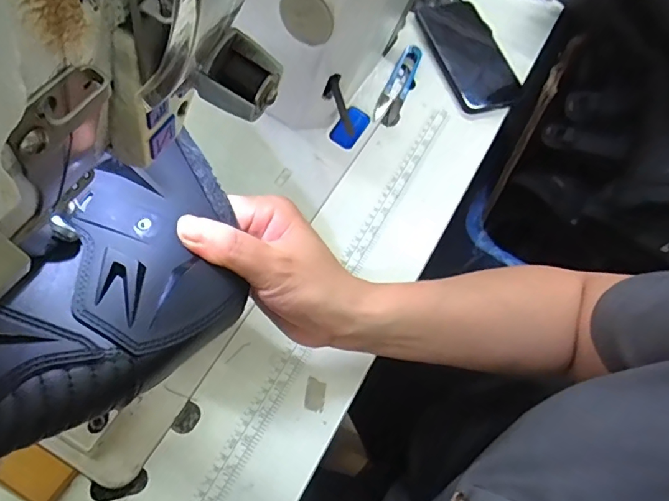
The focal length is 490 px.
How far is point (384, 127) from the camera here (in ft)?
1.77

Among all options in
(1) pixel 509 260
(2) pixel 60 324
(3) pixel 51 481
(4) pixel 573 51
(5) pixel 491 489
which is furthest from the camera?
(4) pixel 573 51

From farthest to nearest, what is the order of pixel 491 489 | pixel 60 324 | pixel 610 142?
pixel 610 142 → pixel 491 489 → pixel 60 324

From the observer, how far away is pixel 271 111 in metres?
0.49

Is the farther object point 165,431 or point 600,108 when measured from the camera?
point 600,108

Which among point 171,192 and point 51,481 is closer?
point 171,192

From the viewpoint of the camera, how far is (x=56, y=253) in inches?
8.56

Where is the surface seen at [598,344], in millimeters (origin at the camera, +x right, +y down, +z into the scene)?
(181, 66, 350)

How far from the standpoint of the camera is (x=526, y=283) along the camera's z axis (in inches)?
15.34

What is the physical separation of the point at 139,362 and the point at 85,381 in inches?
0.96

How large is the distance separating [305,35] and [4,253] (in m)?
0.34

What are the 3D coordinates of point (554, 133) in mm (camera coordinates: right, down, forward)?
(264, -142, 618)

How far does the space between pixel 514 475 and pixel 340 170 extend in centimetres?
32.0

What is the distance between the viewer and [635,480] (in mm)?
232

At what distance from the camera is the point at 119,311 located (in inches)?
8.59

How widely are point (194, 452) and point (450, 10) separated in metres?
0.59

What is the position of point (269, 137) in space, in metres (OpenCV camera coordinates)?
(-0.067, -0.115, 0.493)

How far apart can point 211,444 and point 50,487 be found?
12.0 cm

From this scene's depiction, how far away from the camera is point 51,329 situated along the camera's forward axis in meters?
0.20

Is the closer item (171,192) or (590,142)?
(171,192)

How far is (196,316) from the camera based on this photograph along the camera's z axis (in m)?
0.24

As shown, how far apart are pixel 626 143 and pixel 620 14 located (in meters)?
0.14

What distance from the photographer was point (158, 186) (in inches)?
9.85
